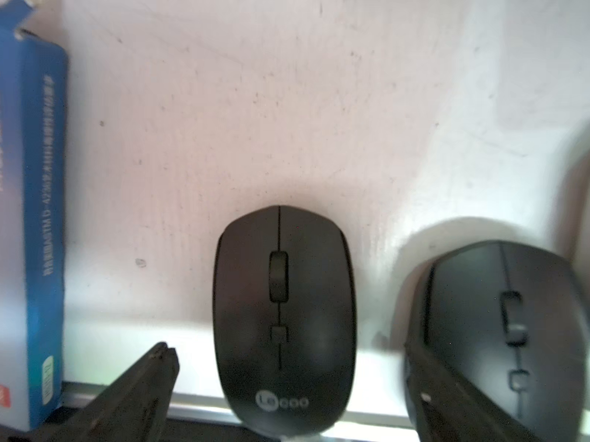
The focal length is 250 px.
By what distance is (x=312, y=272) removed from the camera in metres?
0.094

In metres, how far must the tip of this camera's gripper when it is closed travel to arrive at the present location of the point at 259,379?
0.015

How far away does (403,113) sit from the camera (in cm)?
9.6

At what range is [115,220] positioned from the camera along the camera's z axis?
0.115 meters

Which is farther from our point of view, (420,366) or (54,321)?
(54,321)

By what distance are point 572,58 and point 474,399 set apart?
0.365 ft

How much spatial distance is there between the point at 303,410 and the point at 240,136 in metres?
0.108

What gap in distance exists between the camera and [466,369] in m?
0.091

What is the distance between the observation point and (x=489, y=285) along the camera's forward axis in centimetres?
9.2

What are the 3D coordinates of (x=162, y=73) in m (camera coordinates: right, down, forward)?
(-0.054, -0.057, 0.098)

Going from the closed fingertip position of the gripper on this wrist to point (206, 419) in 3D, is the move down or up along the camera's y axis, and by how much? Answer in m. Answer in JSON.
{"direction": "down", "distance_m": 0.054}

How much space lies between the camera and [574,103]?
92 millimetres

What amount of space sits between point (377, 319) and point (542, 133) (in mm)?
93

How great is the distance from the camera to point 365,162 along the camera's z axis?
10.1cm

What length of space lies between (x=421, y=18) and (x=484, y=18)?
2.1 cm

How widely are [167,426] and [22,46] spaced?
177 millimetres

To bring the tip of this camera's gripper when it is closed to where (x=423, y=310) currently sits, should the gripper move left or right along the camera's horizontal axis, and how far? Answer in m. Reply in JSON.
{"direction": "right", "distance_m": 0.054}

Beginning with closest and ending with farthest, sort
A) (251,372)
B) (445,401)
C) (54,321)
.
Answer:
(445,401), (251,372), (54,321)

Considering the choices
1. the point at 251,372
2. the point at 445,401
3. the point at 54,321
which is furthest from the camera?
the point at 54,321

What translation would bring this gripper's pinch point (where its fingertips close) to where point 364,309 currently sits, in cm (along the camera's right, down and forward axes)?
(3.5, -1.1, 2.1)

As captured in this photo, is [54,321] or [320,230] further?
[54,321]

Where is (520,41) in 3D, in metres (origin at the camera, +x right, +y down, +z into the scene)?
(0.079, -0.059, 0.088)

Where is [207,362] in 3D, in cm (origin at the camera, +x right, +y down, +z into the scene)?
(-4.6, 7.0, 13.0)

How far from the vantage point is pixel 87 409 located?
0.063m

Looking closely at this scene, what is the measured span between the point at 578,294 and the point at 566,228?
0.026m

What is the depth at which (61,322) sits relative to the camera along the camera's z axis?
0.128 metres

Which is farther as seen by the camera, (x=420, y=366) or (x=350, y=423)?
(x=350, y=423)
